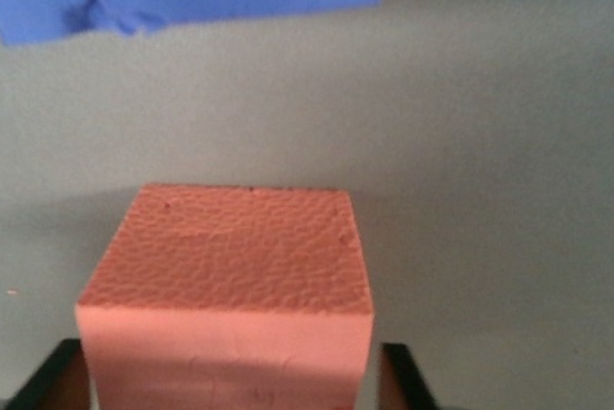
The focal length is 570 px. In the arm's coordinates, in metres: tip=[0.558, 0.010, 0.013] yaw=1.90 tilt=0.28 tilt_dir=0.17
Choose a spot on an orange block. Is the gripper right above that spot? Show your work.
Orange block: at (225, 307)
Going straight down, the gripper lands at: (234, 382)
Error right in the picture ≈ 0.004 m
Error up in the picture ≈ 0.052 m
Picture right, in the arm's axes = (cos(yaw), sin(yaw)) = (cos(1.90), sin(1.90)) = (-0.323, 0.946)
Picture up, in the arm's axes = (-sin(yaw), cos(yaw)) = (-0.946, -0.323)
Move = error right · picture right + error up · picture up = 0.004 · (-0.323, 0.946) + 0.052 · (-0.946, -0.323) = (-0.050, -0.013) m
Goal = tip + move = (0.558, 0.010) + (-0.050, -0.013) = (0.508, -0.003) m
Length of the move = √((-0.050)² + (-0.013)²) = 0.052 m
Lined up (within 0.02 m)? 0.052 ≥ 0.02, so no
